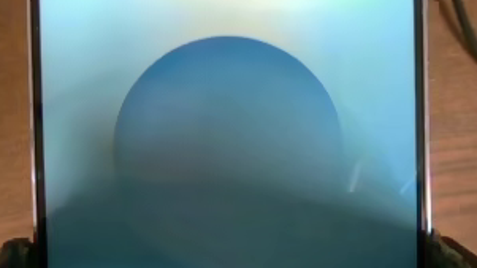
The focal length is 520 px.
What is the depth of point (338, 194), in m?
0.092
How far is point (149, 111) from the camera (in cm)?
9.3
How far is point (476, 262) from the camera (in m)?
0.080
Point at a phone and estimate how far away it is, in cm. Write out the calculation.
Pixel: (227, 2)
Edges: (34, 132), (425, 126)
Size in pixels = √((425 - 34)² + (132 - 126)²) = 391 px
True size ≈ 7.0 cm
Depth = focal length · true size / size in pixels = 520 · 7.0 / 391 = 9.3 cm
